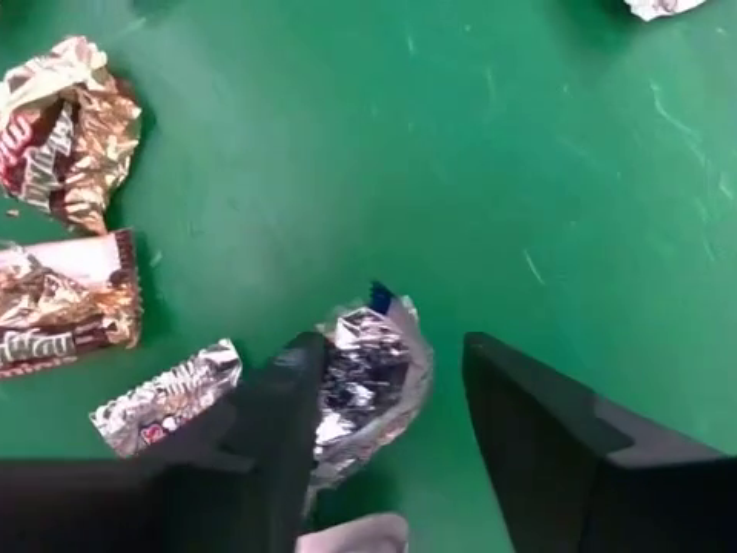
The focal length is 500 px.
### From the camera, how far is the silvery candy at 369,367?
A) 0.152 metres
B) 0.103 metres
B) 0.103 metres

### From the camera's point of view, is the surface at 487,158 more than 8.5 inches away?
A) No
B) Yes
A) No

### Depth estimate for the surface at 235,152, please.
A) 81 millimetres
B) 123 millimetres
B) 123 millimetres

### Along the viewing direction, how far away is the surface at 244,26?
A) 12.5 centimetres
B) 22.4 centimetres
A) 12.5 centimetres

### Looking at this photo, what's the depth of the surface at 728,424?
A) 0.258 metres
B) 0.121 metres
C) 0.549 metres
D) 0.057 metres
B) 0.121 metres

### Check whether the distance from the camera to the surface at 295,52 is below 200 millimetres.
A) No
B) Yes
B) Yes

